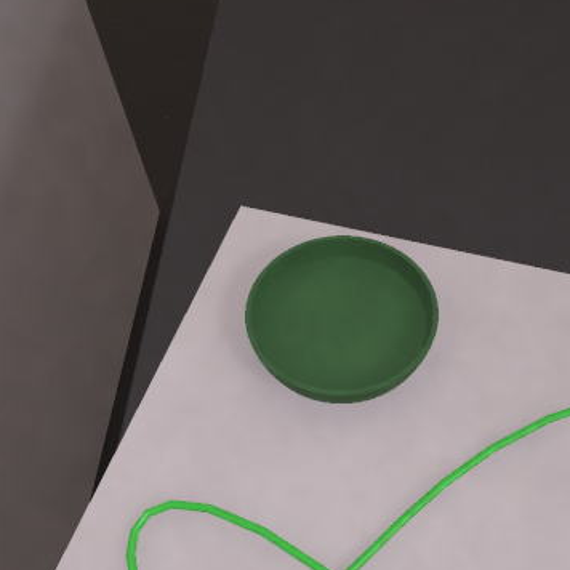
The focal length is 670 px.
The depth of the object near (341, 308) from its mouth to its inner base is 12 mm.
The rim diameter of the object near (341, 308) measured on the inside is 92 mm.
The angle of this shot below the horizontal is 53°.
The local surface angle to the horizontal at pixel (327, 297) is 0°.
